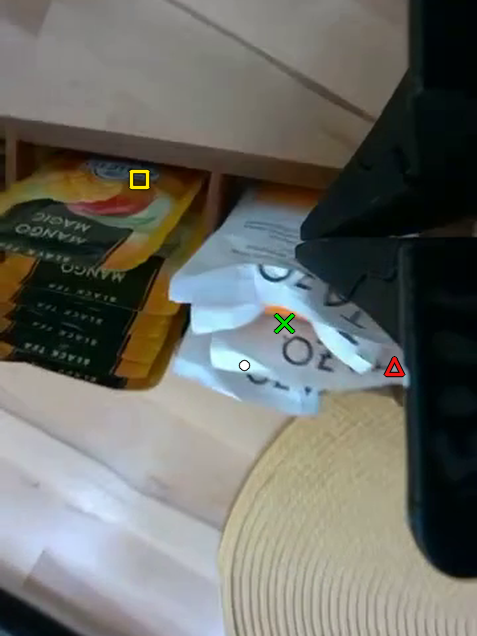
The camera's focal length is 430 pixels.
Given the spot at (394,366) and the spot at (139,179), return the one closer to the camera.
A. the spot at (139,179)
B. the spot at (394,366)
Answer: B. the spot at (394,366)
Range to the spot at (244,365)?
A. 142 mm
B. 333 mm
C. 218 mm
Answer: A. 142 mm
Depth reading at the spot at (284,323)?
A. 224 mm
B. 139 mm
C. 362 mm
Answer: B. 139 mm
